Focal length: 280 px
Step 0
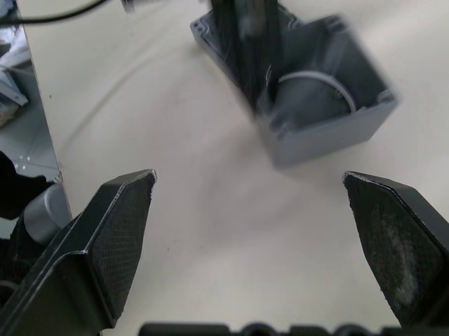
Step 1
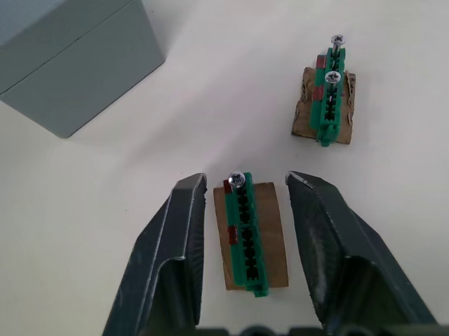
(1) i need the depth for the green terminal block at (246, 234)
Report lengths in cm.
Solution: About 10.6 centimeters
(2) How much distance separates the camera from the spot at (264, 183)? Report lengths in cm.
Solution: About 12.0 centimeters
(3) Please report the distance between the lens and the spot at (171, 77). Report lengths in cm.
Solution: About 15.0 centimeters
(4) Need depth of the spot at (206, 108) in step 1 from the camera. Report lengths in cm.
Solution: About 14.1 centimeters
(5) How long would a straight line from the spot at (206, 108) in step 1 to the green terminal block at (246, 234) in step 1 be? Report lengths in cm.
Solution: About 6.9 centimeters
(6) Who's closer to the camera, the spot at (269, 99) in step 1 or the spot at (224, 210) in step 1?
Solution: The spot at (224, 210) in step 1
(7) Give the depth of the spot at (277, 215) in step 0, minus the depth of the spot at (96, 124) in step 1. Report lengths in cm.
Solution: 2.5 centimeters
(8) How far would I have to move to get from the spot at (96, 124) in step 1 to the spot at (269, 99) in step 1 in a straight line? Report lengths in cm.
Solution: About 9.3 centimeters
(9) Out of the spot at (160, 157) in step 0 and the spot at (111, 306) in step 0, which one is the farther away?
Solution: The spot at (160, 157) in step 0
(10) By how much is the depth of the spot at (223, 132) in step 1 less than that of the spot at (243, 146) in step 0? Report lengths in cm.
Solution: 6.1 centimeters
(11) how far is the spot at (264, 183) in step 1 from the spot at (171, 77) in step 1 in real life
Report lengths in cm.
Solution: About 7.9 centimeters
